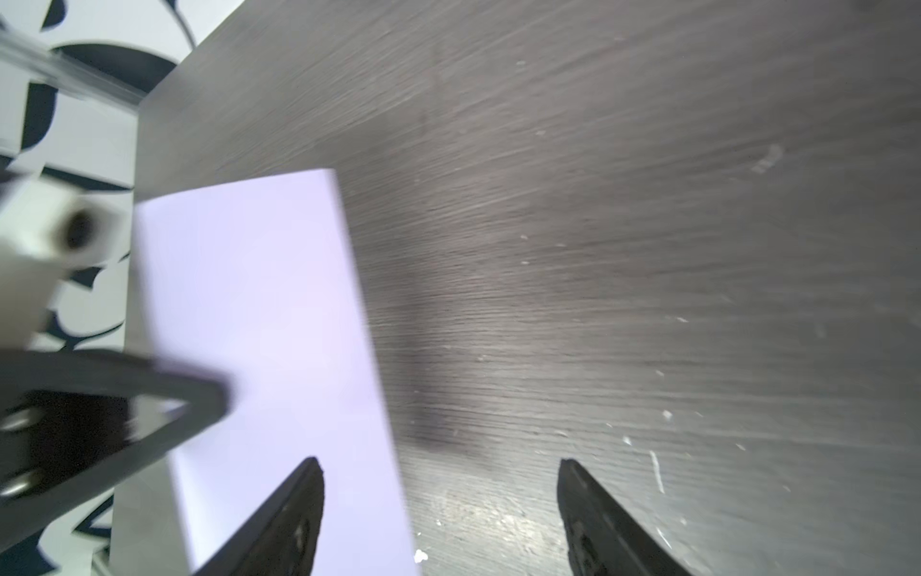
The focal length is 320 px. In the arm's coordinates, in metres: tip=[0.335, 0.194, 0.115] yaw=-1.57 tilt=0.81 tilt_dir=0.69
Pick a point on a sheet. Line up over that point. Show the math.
Sheet: pixel (260, 325)
Spot straight below the gripper: (539, 409)
Gap right in the image: about -0.122 m
Gap up in the image: about 0.044 m
Image right, in the arm's axes = (cos(yaw), sin(yaw)) = (cos(-1.57), sin(-1.57)) = (0.001, -1.000)
Image up, in the arm's axes = (-sin(yaw), cos(yaw)) = (1.000, 0.001)
Move = gap right * image right + gap up * image up = -0.122 * (0.001, -1.000) + 0.044 * (1.000, 0.001) = (0.044, 0.122) m
New position = tip + move = (0.335, 0.194) + (0.044, 0.122) = (0.379, 0.316) m
Distance to move = sqrt(0.044^2 + 0.122^2) = 0.130 m
Lined up already (within 0.02 m)? 0.130 >= 0.02, so no
